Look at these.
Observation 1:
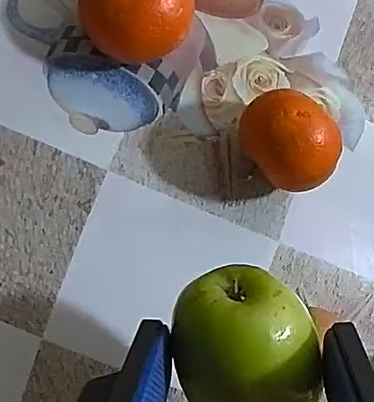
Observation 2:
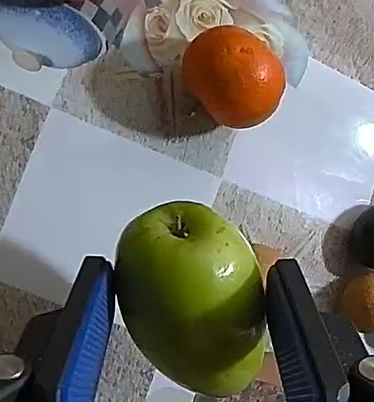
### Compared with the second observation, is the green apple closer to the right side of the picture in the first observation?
yes

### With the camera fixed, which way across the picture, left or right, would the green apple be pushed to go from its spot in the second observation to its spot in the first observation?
right

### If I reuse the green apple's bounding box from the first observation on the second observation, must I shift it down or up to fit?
up

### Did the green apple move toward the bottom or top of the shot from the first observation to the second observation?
top

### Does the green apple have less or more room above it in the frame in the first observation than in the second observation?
more

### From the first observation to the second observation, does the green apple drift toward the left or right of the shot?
left

